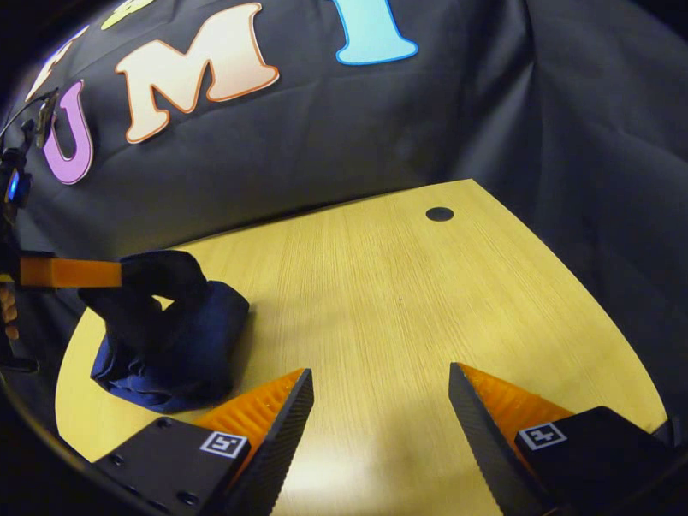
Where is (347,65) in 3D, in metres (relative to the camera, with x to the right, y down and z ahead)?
(-0.007, -0.407, 0.405)

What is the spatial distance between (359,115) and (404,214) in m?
0.240

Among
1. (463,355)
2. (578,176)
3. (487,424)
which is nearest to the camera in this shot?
(487,424)

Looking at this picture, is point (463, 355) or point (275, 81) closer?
point (463, 355)

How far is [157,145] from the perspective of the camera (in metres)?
0.446

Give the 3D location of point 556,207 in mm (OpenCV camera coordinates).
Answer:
(591, -164, 607)

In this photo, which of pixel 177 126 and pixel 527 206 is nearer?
pixel 177 126

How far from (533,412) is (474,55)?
697mm

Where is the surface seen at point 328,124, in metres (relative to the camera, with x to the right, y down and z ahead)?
(-0.037, -0.286, 0.476)

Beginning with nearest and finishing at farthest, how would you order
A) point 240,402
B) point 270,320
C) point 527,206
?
point 240,402, point 270,320, point 527,206

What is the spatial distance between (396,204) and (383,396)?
0.433m

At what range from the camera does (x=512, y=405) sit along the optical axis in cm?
8.7

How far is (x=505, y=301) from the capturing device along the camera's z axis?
29.8cm

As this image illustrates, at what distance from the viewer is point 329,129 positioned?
48.3cm

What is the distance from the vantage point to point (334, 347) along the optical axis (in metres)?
0.310

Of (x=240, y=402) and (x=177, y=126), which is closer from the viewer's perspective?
(x=240, y=402)

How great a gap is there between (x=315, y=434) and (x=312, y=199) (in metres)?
0.495

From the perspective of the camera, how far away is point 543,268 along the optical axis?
32.3cm

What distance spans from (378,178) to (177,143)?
444 millimetres

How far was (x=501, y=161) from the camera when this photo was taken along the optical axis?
23.28 inches

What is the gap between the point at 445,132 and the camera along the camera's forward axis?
1.743 ft

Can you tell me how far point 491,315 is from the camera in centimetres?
28.8

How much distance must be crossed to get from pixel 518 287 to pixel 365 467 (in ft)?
0.991
